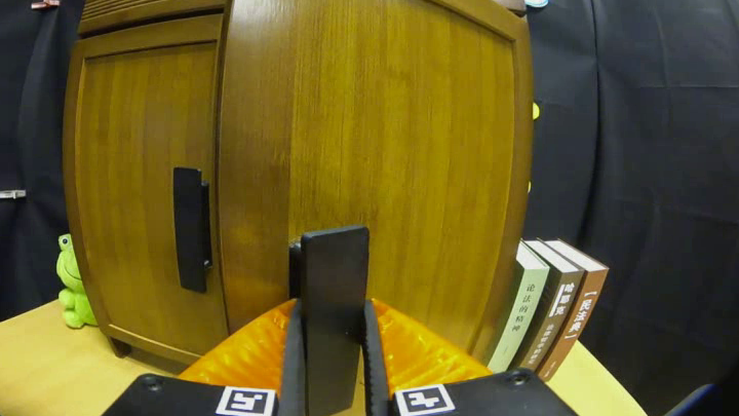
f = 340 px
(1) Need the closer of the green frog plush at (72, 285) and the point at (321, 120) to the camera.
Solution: point at (321, 120)
